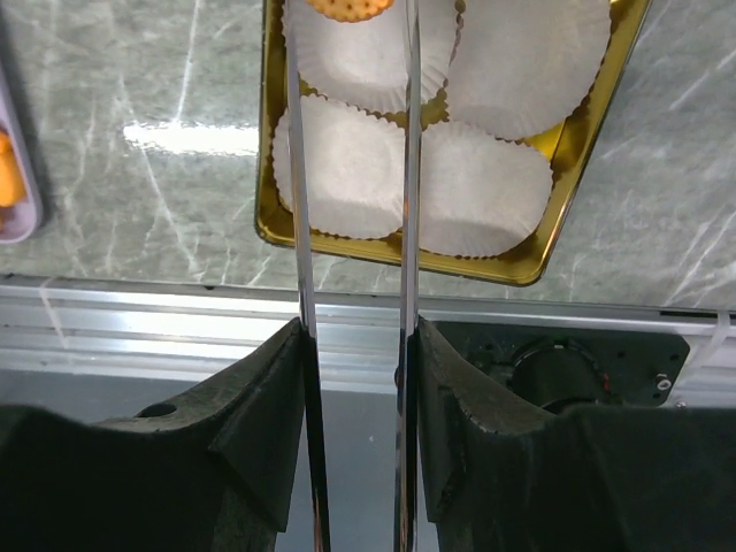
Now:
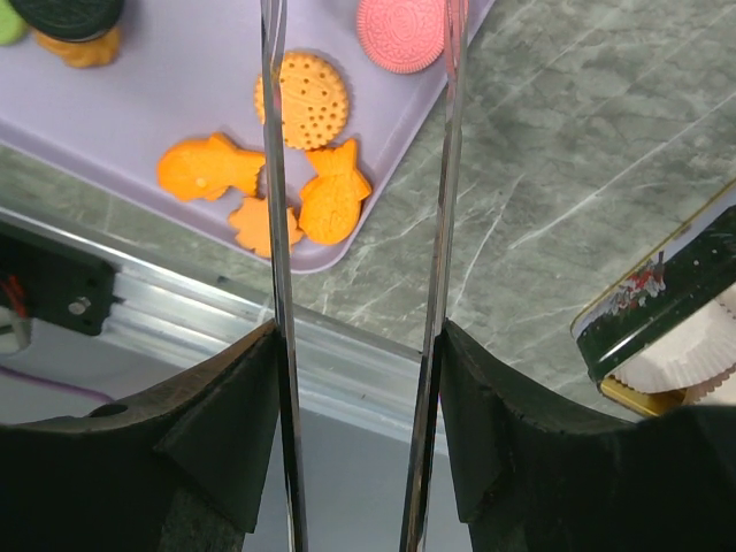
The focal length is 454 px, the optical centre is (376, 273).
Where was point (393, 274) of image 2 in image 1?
[104, 214]
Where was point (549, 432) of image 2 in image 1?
on the gripper
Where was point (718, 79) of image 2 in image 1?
out of view
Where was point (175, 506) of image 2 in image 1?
on the gripper
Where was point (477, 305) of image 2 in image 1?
[189, 215]
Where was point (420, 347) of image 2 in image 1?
[180, 279]
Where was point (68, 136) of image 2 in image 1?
out of view
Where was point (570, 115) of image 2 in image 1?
out of view
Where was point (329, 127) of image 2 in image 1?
out of view
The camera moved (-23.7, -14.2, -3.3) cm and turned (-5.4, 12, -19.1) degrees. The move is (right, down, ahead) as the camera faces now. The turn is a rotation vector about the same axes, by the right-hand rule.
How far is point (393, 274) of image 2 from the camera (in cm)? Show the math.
Match in image 1: (104, 214)
Lens distortion: small
With the camera's turn undone = (104, 214) rotated by (5.4, -12, 19.1) degrees = (-4, 36)
Parallax in x = -4 - 393 = -397 px
Pixels from centre = -4 - 376 = -380 px
Depth = (focal length × move right - pixels from centre × move ahead) / parallax = (454 × (-23.7) - (-380) × (-3.3)) / (-397) = (-10759.8 - 1254) / (-397) = -12013.8 / (-397) = 30.3 cm
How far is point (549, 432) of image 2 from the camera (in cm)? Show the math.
Match in image 1: it moves with the camera, so can't triangulate
Depth ≈ 5.6 cm
